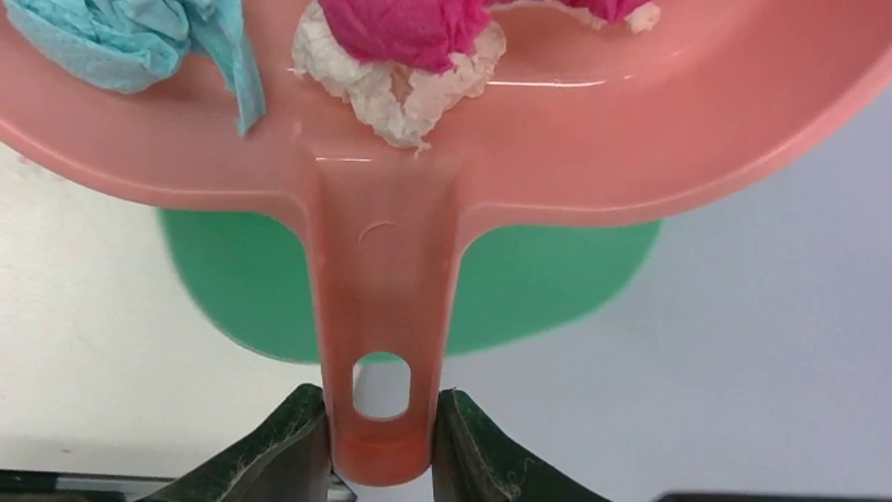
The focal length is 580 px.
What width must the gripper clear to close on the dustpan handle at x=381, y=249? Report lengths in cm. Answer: 2.6 centimetres
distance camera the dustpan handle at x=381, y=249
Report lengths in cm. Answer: 10.9 centimetres
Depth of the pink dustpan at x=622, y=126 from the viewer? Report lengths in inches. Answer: 4.1 inches
